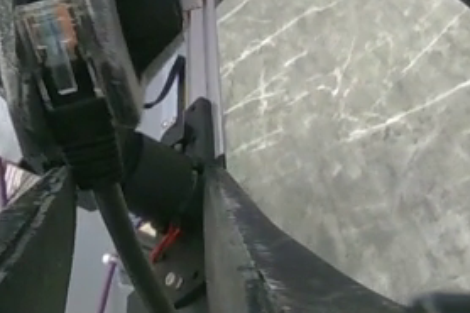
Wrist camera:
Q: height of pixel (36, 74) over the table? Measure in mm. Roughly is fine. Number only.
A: 231
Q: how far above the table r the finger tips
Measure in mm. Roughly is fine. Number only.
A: 197
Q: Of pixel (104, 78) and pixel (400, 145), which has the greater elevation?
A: pixel (104, 78)
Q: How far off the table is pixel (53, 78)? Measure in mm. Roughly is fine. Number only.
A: 228
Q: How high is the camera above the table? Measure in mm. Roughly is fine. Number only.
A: 255
